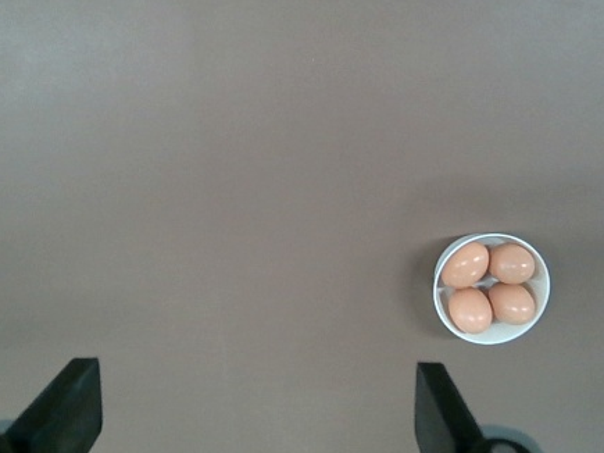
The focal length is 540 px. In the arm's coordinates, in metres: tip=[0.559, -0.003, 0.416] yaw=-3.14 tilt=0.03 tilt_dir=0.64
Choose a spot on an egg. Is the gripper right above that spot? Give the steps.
Egg: at (465, 266)
Where the gripper would land: (293, 181)
Error right in the picture ≈ 0.175 m
Error up in the picture ≈ -0.082 m
Picture right, in the arm's axes = (cos(yaw), sin(yaw)) = (cos(-3.14), sin(-3.14)) = (-1.000, -0.002)
Picture up, in the arm's axes = (-sin(yaw), cos(yaw)) = (0.002, -1.000)
Move = error right * picture right + error up * picture up = 0.175 * (-1.000, -0.002) + (-0.082) * (0.002, -1.000) = (-0.175, 0.082) m
New position = tip + move = (0.559, -0.003) + (-0.175, 0.082) = (0.384, 0.079) m
Distance to move = sqrt((-0.175)^2 + 0.082^2) = 0.193 m
Lined up (within 0.02 m)? 0.193 >= 0.02, so no
